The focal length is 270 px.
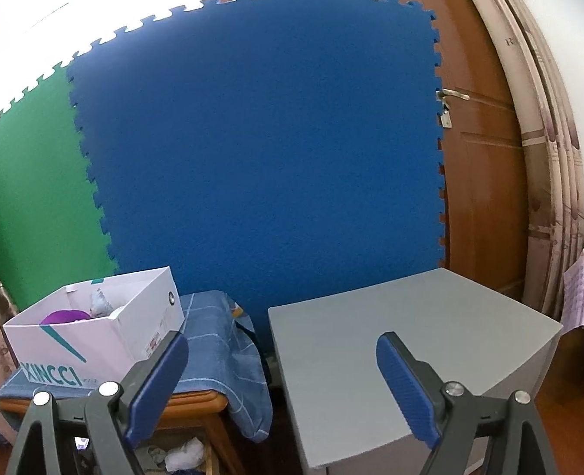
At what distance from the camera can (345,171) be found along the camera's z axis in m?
0.64

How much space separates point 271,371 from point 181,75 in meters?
0.80

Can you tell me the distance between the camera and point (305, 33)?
531 mm

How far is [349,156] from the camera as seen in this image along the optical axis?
638 millimetres

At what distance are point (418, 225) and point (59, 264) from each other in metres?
1.08

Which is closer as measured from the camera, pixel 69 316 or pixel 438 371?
pixel 438 371

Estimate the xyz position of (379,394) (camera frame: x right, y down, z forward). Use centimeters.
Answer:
(10.5, 18.0, 25.9)

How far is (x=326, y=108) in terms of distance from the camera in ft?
1.97

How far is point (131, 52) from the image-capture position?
453 millimetres

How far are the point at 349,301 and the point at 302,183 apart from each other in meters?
0.29

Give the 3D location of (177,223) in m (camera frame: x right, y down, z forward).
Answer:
(-0.277, -0.037, 0.604)

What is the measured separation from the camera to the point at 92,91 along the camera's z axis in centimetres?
46.1

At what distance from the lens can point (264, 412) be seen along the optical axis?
0.36 metres

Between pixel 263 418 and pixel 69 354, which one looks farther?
pixel 263 418

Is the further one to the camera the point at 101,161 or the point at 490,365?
the point at 101,161

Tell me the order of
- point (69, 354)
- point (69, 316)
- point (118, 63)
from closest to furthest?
1. point (69, 354)
2. point (69, 316)
3. point (118, 63)

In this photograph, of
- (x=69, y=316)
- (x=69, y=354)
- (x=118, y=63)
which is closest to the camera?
(x=69, y=354)

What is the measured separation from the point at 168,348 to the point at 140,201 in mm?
609

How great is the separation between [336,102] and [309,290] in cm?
48.9

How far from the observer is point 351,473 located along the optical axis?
0.19 m

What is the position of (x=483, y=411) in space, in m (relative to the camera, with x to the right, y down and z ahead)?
(0.057, 0.048, 0.049)

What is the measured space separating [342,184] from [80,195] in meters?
0.70

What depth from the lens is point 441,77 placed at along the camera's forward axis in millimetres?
668
